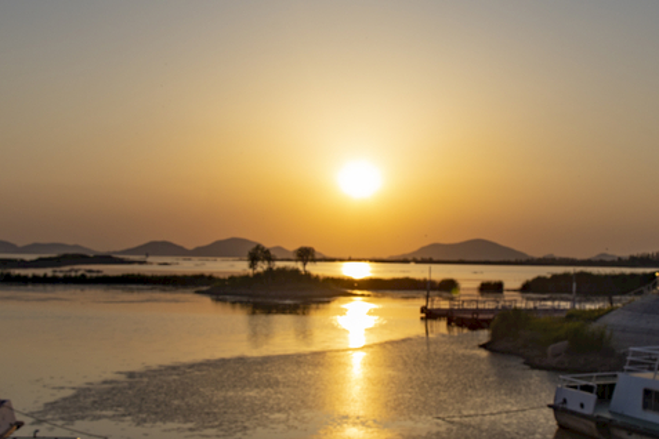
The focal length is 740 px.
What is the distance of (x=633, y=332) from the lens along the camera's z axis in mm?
49691

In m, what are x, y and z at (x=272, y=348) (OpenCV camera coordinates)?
(-4.68, 11.17, 63.88)

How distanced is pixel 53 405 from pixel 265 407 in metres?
10.4

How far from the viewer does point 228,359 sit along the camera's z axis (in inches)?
2192

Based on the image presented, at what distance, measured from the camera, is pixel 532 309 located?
71468 mm

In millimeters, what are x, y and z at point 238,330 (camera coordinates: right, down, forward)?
(-9487, 11970, 79742)

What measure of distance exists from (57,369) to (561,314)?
45476mm

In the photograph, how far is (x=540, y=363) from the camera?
52465mm

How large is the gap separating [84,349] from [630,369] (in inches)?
1702

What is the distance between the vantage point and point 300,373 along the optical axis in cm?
4972

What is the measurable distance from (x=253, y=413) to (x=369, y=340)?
118 ft

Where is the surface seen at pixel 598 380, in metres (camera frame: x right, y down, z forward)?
(13.14, 7.86, 34.82)

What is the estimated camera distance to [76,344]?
63.3 m

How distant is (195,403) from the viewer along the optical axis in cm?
3813

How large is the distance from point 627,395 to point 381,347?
37051mm

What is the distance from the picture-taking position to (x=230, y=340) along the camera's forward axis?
69740 millimetres

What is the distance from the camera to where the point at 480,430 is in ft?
107
